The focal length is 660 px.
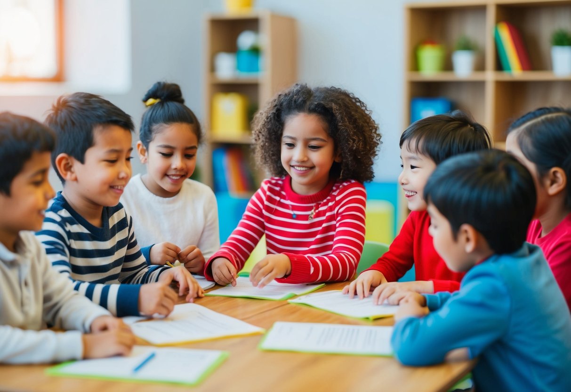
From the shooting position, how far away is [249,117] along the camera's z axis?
4.70 metres

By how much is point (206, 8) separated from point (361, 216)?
3539 mm

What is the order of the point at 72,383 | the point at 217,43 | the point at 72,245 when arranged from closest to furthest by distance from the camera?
the point at 72,383, the point at 72,245, the point at 217,43

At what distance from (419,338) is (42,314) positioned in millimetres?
744

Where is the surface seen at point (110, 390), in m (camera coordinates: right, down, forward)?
(-0.27, 0.30, 1.01)

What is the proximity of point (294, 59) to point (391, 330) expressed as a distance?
3.67m

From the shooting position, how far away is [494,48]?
12.7 feet

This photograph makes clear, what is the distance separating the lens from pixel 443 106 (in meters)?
4.11

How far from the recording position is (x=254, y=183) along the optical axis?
4.82 meters

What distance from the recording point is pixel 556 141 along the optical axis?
1.61 m

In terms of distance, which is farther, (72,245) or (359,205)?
(359,205)

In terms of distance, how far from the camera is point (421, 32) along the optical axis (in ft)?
13.7

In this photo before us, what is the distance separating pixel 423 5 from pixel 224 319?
10.2 ft

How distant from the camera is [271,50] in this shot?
14.7ft

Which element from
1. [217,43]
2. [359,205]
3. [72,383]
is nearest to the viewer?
[72,383]

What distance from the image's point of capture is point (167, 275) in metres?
1.62

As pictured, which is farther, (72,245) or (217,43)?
(217,43)

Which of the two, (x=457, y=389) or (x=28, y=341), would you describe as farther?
(x=457, y=389)

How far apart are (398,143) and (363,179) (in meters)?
2.46

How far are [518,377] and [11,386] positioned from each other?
91 centimetres

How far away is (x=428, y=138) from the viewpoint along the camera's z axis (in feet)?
5.98

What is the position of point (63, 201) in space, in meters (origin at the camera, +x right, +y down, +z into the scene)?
(-0.51, 0.01, 1.51)

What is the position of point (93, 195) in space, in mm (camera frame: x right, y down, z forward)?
(-445, -2, 1519)
